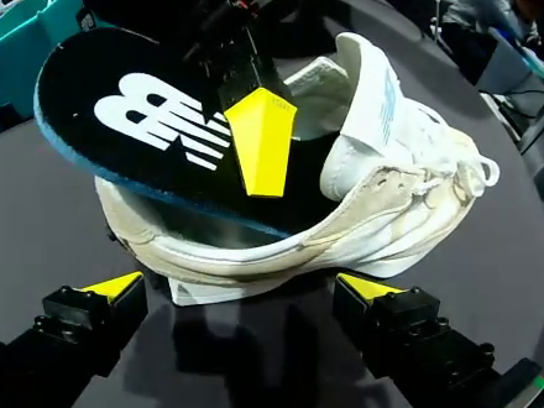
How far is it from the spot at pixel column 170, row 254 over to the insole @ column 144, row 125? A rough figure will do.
5 cm
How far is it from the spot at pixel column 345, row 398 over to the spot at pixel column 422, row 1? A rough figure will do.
308 cm
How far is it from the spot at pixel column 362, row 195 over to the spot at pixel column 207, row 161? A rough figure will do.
6 cm
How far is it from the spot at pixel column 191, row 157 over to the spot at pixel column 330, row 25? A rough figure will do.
41 cm
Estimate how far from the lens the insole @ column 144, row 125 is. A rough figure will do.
7 cm
